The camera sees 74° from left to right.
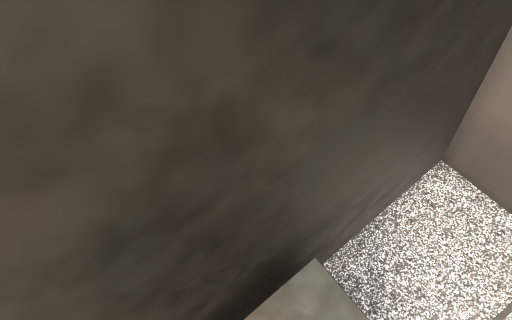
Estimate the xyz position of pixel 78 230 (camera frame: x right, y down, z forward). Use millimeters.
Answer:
(-135, 54, 262)

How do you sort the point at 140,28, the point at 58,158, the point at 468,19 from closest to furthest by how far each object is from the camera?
the point at 140,28, the point at 58,158, the point at 468,19

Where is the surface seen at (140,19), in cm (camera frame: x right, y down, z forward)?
(-6.0, -7.3, 17.9)

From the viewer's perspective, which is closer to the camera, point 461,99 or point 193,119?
point 193,119

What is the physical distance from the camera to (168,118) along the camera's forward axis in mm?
240

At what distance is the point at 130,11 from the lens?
173mm

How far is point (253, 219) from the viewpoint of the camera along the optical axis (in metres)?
0.461

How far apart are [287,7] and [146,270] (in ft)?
0.980

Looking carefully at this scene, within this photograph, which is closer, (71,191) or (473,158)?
(71,191)

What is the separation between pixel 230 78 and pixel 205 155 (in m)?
0.076

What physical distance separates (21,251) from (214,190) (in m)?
0.165

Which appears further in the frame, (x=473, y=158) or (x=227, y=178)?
(x=473, y=158)

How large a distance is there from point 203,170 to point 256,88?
0.089 m

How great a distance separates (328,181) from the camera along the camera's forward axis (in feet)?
1.784

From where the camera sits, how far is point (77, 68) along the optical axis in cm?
17.7

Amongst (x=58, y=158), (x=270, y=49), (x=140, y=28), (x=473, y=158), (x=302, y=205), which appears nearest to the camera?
(x=140, y=28)

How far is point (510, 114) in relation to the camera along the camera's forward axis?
2.333 ft

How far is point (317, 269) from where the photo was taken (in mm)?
561

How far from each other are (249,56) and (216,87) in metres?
0.033

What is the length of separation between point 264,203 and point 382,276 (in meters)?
0.697

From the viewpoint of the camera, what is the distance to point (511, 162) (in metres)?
0.810

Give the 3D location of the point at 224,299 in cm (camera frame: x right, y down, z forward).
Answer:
(-5.9, 26.0, 64.0)

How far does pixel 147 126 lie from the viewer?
233 millimetres
